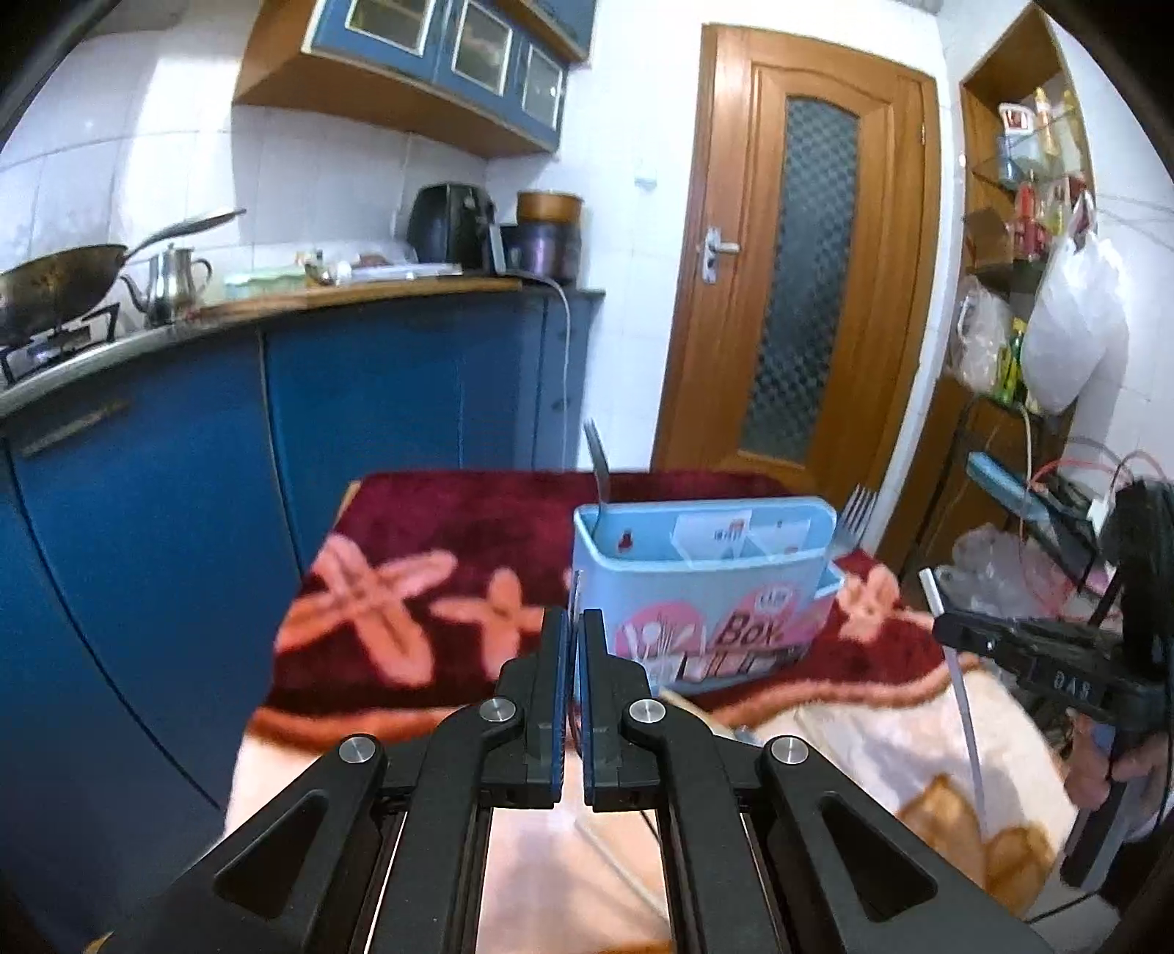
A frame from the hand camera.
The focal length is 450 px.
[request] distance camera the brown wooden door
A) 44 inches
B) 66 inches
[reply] A) 44 inches
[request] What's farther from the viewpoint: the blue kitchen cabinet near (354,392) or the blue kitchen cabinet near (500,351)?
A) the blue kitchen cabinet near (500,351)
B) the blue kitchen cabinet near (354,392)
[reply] A) the blue kitchen cabinet near (500,351)
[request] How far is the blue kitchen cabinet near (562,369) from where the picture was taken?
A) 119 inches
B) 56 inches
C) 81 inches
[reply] B) 56 inches
